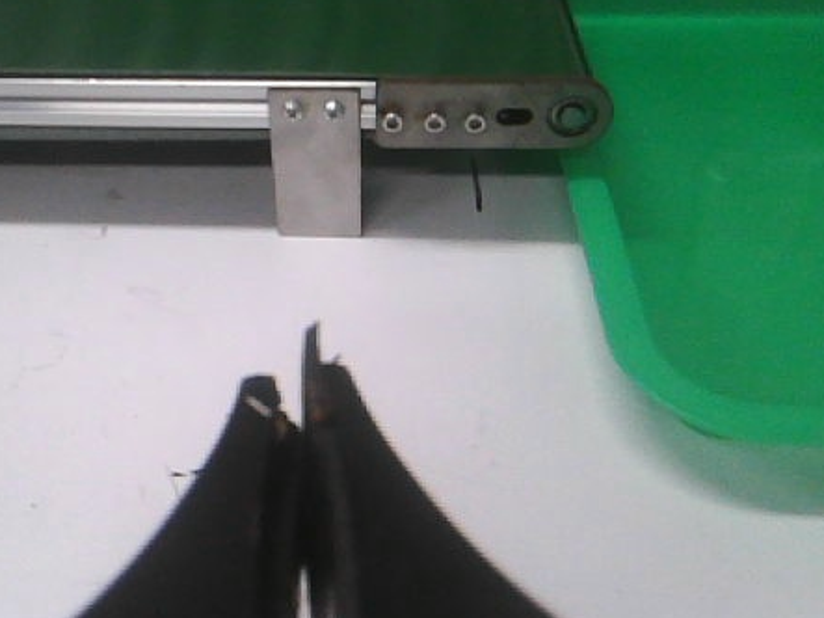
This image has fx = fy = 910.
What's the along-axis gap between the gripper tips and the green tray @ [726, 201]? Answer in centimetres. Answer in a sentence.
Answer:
Measured along the approach axis, the fingertips are short of the green tray @ [726, 201] by 25 cm.
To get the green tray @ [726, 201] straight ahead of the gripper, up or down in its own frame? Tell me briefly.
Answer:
The gripper should go down.
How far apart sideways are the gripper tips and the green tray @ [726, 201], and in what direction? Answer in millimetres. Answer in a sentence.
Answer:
Taken left-right from the claw, the green tray @ [726, 201] is located 173 mm to the right.
